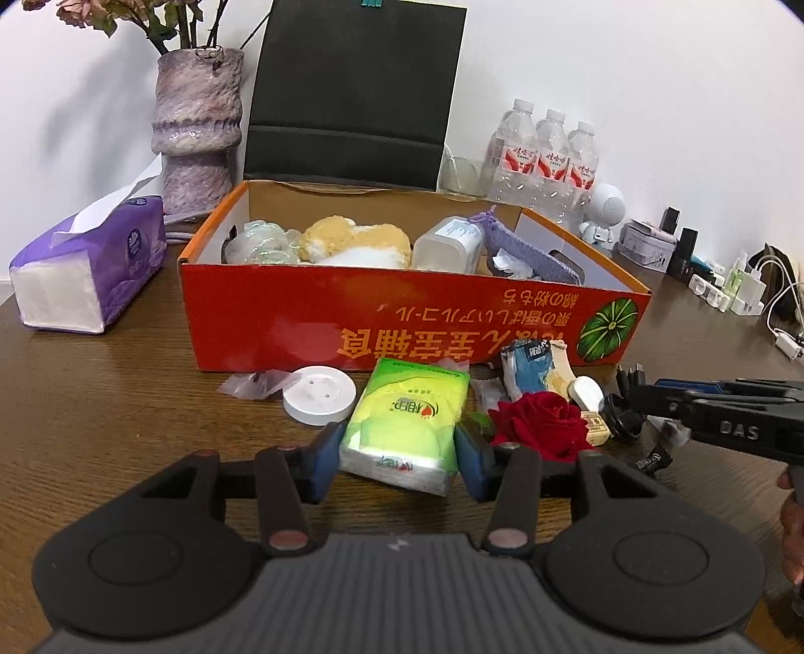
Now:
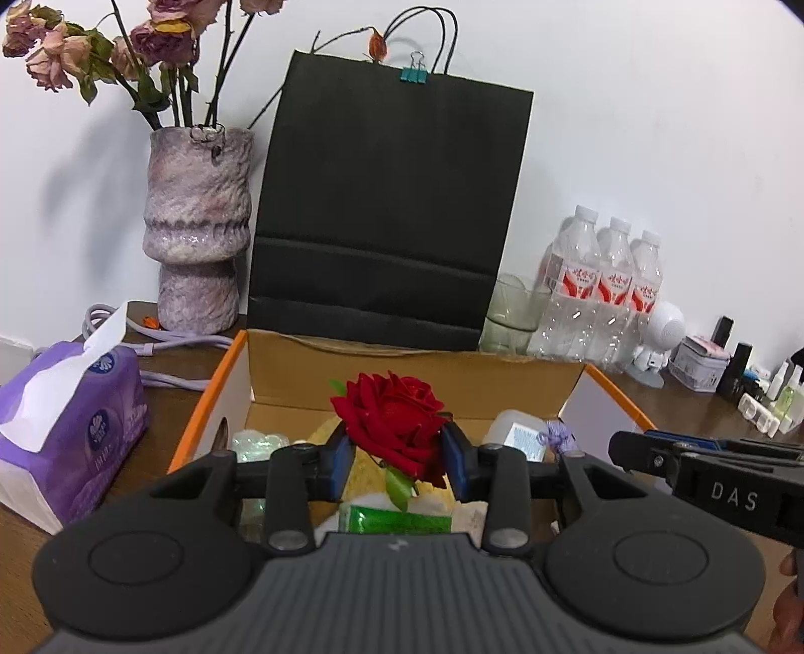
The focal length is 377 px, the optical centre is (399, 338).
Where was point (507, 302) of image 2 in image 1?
[459, 177]
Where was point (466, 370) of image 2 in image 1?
[420, 205]
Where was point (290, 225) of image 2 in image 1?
[277, 114]
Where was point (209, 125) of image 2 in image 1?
[210, 46]
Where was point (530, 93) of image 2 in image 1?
[464, 9]
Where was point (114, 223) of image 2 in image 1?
[116, 144]
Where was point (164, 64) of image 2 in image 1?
[173, 2]
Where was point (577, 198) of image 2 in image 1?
[515, 94]
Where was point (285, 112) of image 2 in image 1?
[271, 33]
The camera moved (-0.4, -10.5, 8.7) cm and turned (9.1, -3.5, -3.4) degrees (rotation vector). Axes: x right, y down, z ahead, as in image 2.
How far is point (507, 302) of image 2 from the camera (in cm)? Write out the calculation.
Match in image 1: (459, 177)
Lens distortion: too large to triangulate
Depth: about 47.2 cm
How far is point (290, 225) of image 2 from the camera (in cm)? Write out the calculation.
Match in image 1: (277, 114)
Lens distortion: too large to triangulate
Depth: about 34.5 cm
